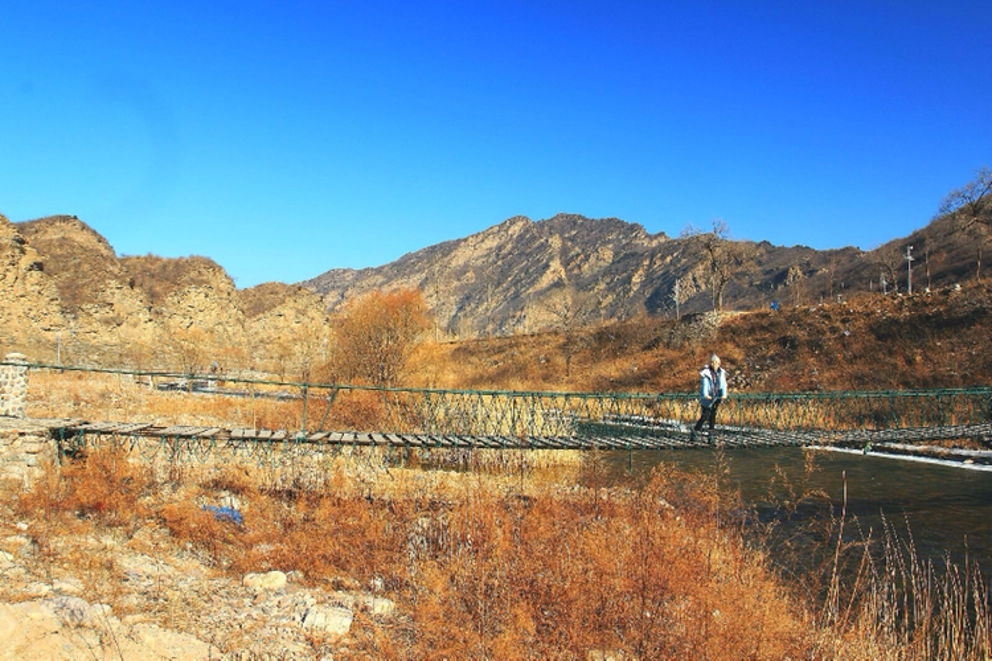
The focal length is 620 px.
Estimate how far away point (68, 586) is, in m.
4.85
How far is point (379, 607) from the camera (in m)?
5.38
